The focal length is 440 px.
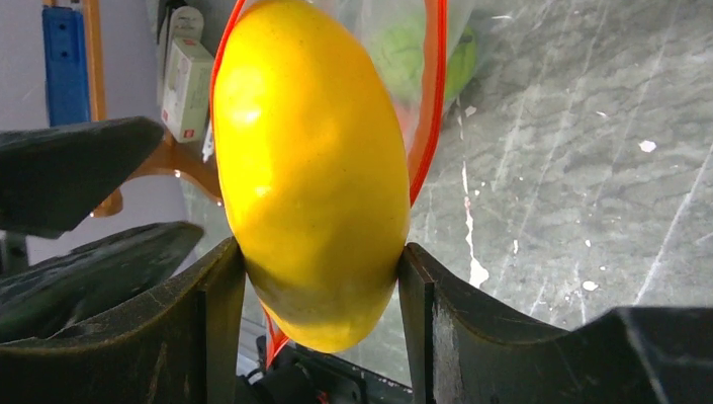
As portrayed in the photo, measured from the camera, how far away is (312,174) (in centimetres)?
10.0

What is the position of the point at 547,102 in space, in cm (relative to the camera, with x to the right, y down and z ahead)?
(12.2, -6.3, 28.2)

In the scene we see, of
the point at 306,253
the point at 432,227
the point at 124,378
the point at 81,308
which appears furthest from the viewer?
the point at 432,227

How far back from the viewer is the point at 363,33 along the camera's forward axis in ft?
1.221

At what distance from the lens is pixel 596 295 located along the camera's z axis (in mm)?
288

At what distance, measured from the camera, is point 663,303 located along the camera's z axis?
26.2 centimetres

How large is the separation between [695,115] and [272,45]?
0.238 metres

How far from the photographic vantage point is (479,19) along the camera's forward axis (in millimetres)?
300

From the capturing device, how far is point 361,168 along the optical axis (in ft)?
0.339

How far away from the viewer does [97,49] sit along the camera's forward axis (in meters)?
0.388

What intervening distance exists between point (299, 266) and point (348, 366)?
406 mm

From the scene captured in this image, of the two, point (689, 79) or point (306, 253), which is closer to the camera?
point (306, 253)

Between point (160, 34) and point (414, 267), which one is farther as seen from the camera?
point (160, 34)

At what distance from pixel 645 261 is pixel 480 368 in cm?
25.3

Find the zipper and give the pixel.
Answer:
(433, 60)

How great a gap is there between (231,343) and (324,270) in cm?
3.6

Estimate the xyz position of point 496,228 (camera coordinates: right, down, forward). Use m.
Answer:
(0.102, 0.019, 0.327)

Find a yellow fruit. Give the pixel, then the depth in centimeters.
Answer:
(309, 171), 10.0 centimeters

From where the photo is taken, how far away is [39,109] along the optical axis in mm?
558
